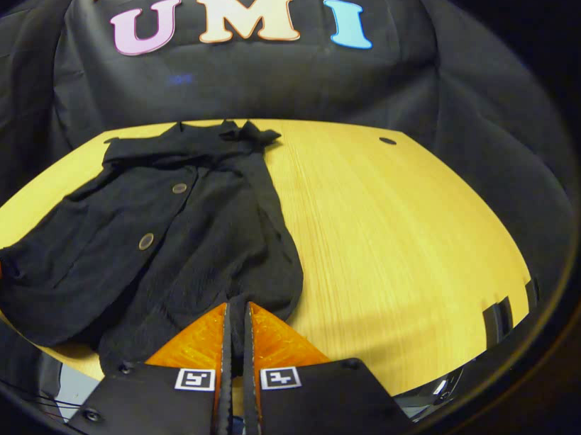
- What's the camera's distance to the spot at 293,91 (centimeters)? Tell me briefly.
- Around 73.9cm.
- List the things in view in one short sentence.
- A dark garment with buttons, a light wooden table, a black cloth backdrop with colourful letters, and a gripper with orange parts are in view.
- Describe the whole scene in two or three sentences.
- A dark garment with round buttons lies spread over the left side of a light wooden table. Behind the table hangs black fabric with the letters U, M and I in pink, orange and blue. A gripper with orange parts and black-and-white square markers reaches in from the bottom.
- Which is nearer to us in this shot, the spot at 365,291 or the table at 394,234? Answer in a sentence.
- That's the spot at 365,291.
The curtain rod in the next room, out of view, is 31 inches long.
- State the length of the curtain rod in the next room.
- The curtain rod is 31 inches long.
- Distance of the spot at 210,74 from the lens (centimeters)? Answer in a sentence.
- It's about 64.8cm away.
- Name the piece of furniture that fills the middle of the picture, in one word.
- Table
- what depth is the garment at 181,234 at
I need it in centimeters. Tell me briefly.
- Around 22.3cm.
